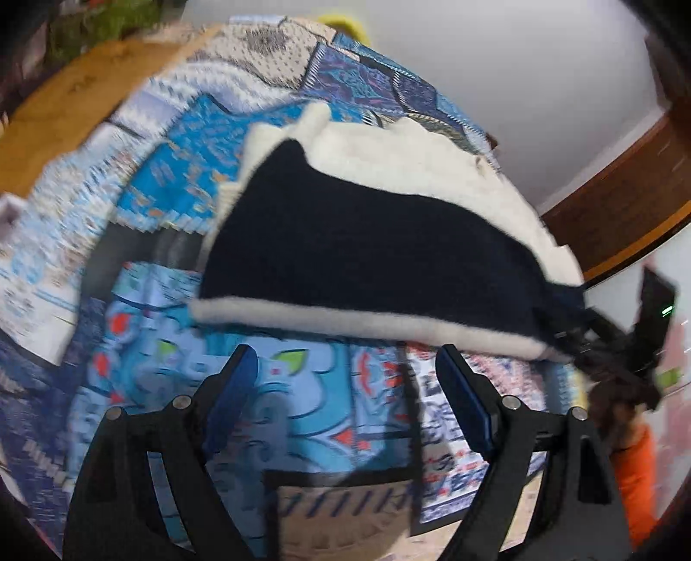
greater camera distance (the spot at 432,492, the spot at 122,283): spot at 122,283
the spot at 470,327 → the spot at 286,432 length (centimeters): 11.4
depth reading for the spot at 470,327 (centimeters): 14.3
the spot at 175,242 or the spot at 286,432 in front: spot at 286,432
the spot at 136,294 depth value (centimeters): 13.9
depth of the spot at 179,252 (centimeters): 16.0
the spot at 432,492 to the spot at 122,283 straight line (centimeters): 22.9
